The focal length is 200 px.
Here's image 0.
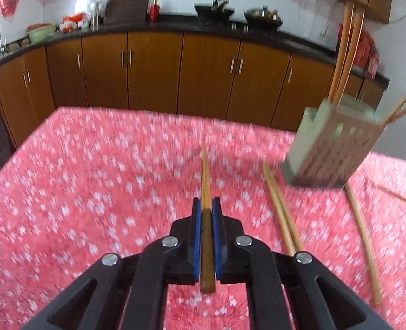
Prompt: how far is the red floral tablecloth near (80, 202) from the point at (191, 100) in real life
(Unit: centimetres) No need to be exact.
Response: 127 cm

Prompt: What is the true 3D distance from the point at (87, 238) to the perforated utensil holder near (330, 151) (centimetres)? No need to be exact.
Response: 32 cm

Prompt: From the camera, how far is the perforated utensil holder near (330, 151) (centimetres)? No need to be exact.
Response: 23 cm

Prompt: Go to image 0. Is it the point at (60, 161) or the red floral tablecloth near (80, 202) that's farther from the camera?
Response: the point at (60, 161)

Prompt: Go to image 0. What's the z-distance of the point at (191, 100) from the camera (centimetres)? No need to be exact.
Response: 136 cm

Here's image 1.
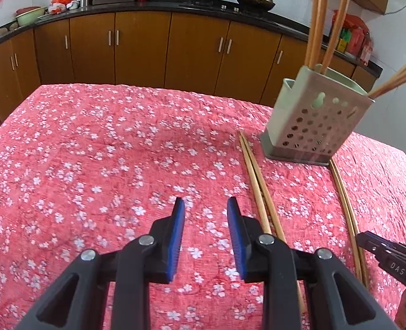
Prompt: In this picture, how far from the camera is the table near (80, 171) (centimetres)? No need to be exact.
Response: 20 cm

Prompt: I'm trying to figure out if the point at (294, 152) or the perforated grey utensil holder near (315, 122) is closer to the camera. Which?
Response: the perforated grey utensil holder near (315, 122)

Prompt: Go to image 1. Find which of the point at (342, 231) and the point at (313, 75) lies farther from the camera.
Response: the point at (342, 231)

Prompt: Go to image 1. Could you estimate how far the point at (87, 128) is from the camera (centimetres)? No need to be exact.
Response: 25 cm

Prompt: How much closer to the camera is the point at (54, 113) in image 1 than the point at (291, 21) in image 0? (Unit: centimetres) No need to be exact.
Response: 107 cm

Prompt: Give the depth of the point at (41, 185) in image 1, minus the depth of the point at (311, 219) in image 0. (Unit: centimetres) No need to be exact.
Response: -6 cm

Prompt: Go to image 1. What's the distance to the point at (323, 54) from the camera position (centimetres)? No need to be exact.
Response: 112 cm

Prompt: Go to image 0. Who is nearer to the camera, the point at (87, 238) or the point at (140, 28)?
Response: the point at (87, 238)

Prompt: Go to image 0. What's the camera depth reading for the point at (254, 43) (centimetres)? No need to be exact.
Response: 107 cm

